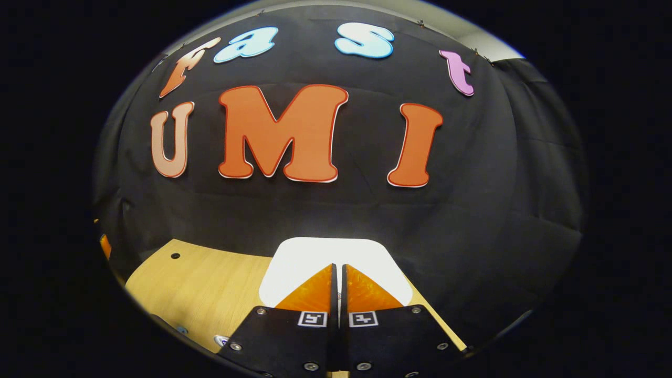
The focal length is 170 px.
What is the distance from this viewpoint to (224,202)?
461 millimetres

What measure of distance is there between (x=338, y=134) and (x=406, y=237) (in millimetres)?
500

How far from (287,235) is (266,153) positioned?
12.32 inches

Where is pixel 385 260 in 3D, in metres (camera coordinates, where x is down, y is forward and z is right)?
(0.134, 0.267, 0.085)

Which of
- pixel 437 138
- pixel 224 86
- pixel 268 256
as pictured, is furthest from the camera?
pixel 268 256

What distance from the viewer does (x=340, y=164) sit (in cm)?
46.5

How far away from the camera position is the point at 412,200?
0.544 m

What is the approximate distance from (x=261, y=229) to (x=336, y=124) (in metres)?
0.447

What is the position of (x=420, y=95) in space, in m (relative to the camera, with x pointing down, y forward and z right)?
(-0.360, 0.404, 0.269)

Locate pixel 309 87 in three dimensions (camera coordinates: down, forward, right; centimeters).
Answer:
(-32.1, 36.2, -7.3)

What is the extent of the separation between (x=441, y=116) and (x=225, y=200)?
0.796 metres

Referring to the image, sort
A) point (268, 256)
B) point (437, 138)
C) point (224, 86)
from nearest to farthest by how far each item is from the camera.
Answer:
1. point (224, 86)
2. point (437, 138)
3. point (268, 256)

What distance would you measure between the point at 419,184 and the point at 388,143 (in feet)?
0.648

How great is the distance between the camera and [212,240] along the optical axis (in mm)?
513

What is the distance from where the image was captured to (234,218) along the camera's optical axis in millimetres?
490

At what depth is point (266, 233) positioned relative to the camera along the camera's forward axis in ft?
1.731

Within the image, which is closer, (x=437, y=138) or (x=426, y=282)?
(x=437, y=138)

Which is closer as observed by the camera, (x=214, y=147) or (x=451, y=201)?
(x=214, y=147)

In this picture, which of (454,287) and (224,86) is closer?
(224,86)

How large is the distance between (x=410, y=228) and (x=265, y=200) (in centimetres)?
53.0

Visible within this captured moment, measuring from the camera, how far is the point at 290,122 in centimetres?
39.2

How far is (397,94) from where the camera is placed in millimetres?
398

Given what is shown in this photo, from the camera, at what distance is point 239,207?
475 mm
